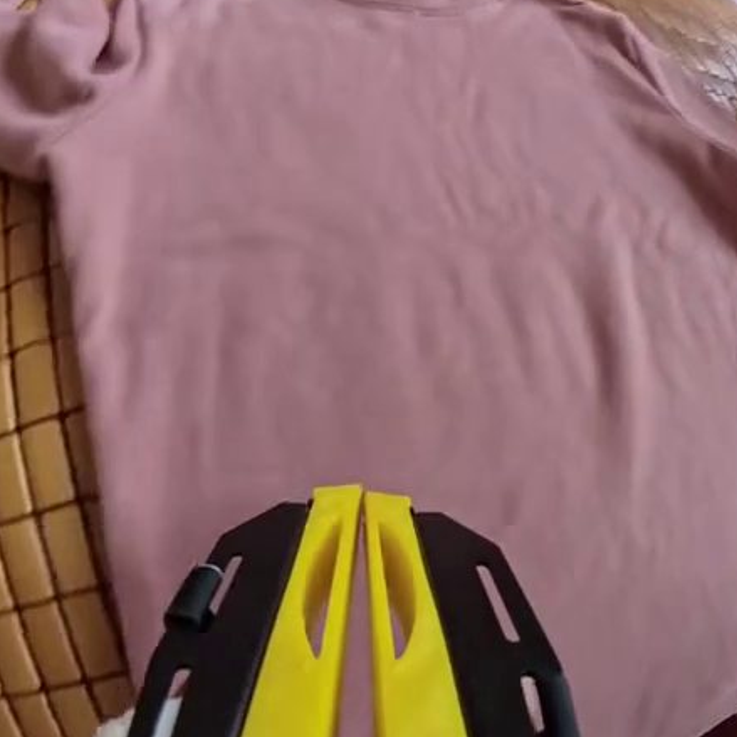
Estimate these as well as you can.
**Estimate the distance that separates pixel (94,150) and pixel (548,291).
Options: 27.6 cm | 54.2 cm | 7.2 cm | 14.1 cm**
27.6 cm

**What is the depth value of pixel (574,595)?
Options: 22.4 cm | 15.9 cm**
22.4 cm

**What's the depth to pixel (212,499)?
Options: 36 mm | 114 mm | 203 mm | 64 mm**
203 mm

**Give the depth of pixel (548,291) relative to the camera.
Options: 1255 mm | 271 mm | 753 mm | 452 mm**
271 mm

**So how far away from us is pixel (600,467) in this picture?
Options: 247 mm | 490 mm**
247 mm

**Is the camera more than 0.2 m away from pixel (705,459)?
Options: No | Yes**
Yes

